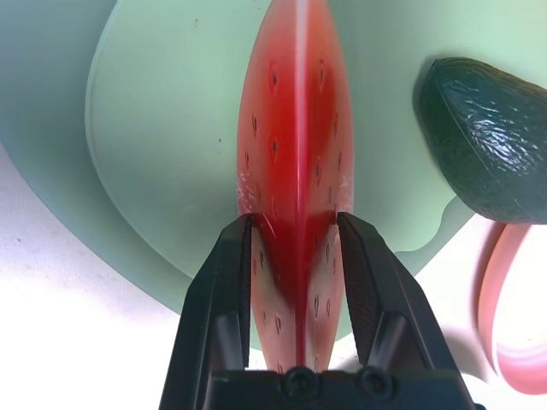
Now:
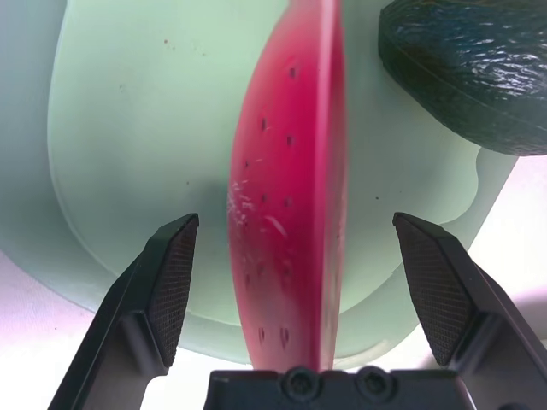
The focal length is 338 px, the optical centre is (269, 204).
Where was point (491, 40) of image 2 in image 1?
[513, 122]
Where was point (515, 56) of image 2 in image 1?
[525, 142]
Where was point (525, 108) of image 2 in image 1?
[513, 183]
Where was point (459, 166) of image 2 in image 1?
[434, 208]
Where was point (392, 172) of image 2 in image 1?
[388, 195]
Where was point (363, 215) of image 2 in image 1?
hidden
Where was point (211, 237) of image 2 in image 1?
[224, 197]
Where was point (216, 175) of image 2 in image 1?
hidden
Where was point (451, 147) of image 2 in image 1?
[435, 190]
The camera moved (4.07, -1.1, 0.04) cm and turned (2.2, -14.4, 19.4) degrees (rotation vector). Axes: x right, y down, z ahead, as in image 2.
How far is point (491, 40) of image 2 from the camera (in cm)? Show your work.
In image 1: (513, 122)
Lens distortion: small
Corrected for the turn = (513, 122) rotated by (-2.2, 14.4, -19.4) degrees = (613, 8)
Parallax in x = 613 - 491 = 122 px
Pixels from centre = 613 - 269 = 344 px
Depth = (focal length · move right - pixels from centre · move ahead) / parallax = (338 · 4.07 - 344 · 0.04) / 122 = (1375.66 - 13.76) / 122 = 1361.9 / 122 = 11.2 cm
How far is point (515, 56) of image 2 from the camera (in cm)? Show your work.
In image 1: (525, 142)
Lens distortion: small
Corrected for the turn = (525, 142) rotated by (-2.2, 14.4, -19.4) degrees = (640, 23)
Parallax in x = 640 - 515 = 125 px
Pixels from centre = 640 - 269 = 371 px
Depth = (focal length · move right - pixels from centre · move ahead) / parallax = (338 · 4.07 - 371 · 0.04) / 125 = (1375.66 - 14.84) / 125 = 1360.82 / 125 = 10.9 cm
